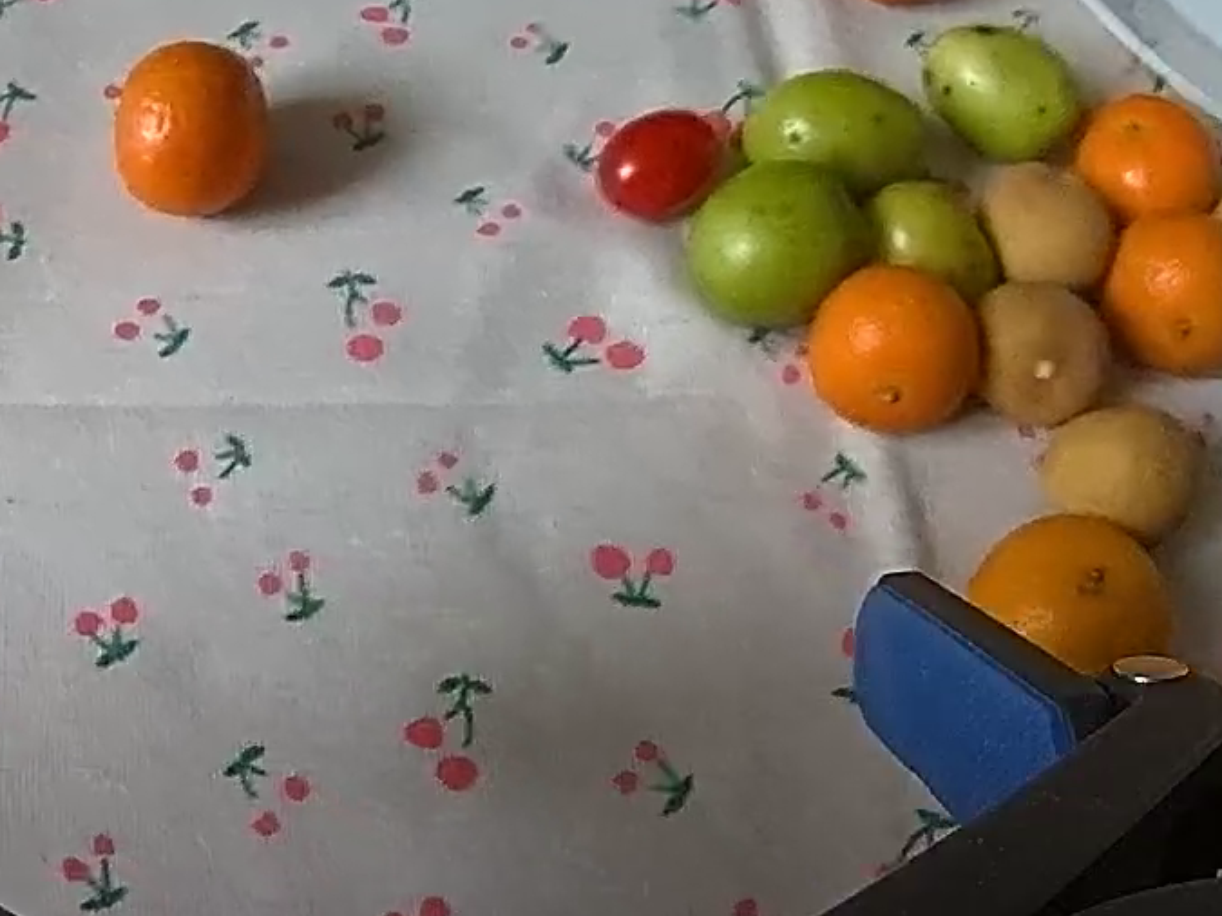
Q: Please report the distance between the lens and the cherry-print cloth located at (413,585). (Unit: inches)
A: 8.5 inches
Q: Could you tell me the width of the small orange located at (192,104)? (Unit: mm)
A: 28 millimetres
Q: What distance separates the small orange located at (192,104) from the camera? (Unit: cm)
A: 23.7 centimetres
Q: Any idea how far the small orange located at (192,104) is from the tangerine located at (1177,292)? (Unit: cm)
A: 18.8 centimetres
